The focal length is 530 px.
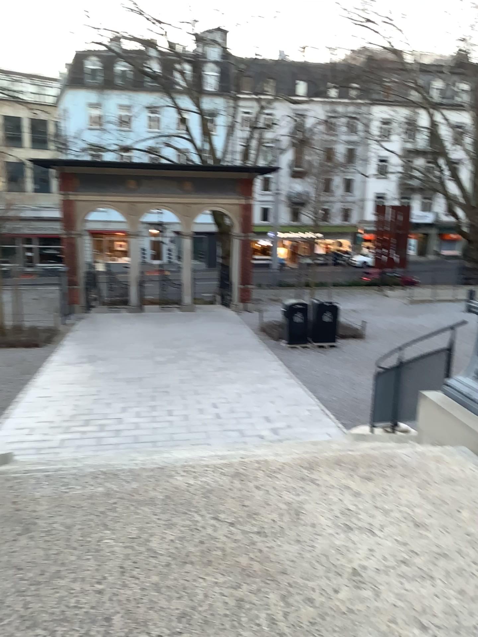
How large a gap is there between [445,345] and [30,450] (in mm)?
3481

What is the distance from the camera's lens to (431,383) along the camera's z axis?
14.9ft

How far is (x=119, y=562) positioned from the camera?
2383 millimetres

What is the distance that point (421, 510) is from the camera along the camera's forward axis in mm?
2871

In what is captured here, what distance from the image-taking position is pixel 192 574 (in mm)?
2318

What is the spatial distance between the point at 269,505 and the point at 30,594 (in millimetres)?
1251

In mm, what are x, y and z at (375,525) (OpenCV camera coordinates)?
(709, 1099, 2719)

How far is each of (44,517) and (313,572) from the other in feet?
4.57

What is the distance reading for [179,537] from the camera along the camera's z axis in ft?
8.47

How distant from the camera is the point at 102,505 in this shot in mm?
2852

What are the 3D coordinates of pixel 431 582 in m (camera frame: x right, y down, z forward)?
(0.84, 1.18, 2.30)

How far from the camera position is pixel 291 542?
2.56 metres

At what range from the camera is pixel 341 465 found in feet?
11.0

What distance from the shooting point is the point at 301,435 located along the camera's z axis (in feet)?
13.4

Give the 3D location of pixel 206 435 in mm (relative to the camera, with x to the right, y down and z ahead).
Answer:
(-231, 915, 3902)

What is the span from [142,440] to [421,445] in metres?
1.96
